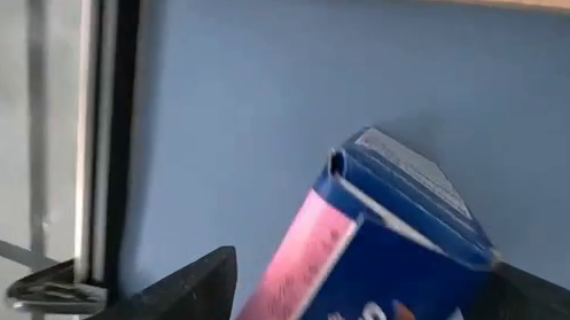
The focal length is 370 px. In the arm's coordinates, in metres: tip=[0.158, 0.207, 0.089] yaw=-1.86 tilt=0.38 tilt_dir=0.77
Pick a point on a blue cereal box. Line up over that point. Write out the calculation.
Blue cereal box: at (356, 287)
Spot straight below the gripper: (346, 262)
Offset right in the picture ≈ 0.010 m
Offset up in the picture ≈ 0.006 m, after correcting for the viewing angle (in raw pixels, the point is below the landing spot)
Picture right, in the arm's axes = (cos(yaw), sin(yaw)) = (cos(-1.86), sin(-1.86)) = (-0.285, -0.958)
Picture up, in the arm's axes = (-sin(yaw), cos(yaw)) = (0.958, -0.285)
Move = offset right × picture right + offset up × picture up = 0.010 × (-0.285, -0.958) + 0.006 × (0.958, -0.285) = (0.003, -0.011) m
Goal = tip + move = (0.158, 0.207) + (0.003, -0.011) = (0.161, 0.196) m
Distance to move = √(0.003² + (-0.011)²) = 0.011 m
Lined up before moving (within 0.02 m)? 0.011 < 0.02, so yes
